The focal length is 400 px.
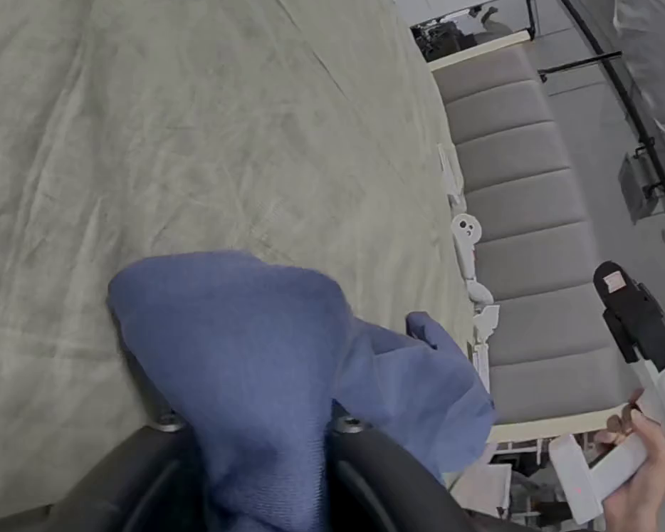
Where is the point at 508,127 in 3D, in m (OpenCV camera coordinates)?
(0.536, -0.393, 1.099)

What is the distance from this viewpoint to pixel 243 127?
16.1 cm

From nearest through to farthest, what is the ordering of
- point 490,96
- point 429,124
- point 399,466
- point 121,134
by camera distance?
point 399,466, point 121,134, point 429,124, point 490,96

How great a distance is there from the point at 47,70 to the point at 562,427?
108.3 centimetres

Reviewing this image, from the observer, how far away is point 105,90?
0.309 ft

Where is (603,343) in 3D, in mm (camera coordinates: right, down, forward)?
(674, 202, 867)

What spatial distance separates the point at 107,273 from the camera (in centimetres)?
9.1

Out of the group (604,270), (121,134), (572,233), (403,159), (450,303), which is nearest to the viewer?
(121,134)

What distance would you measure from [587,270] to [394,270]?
2.748 feet

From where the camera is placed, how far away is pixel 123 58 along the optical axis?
10.1cm

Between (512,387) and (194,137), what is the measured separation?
3.320 feet

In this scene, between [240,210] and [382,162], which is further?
[382,162]

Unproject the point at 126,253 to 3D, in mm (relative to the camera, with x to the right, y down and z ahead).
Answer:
(-54, -2, 98)

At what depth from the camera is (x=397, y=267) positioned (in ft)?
1.169

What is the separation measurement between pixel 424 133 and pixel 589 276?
0.596m

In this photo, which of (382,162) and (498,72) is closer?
(382,162)

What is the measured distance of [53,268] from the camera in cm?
7.7

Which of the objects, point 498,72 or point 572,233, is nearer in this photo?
point 572,233

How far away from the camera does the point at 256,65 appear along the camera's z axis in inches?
7.10

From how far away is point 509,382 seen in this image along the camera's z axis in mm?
944

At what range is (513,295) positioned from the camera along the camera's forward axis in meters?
0.995

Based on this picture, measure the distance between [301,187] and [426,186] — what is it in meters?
0.437

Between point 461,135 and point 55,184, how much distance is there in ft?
4.053
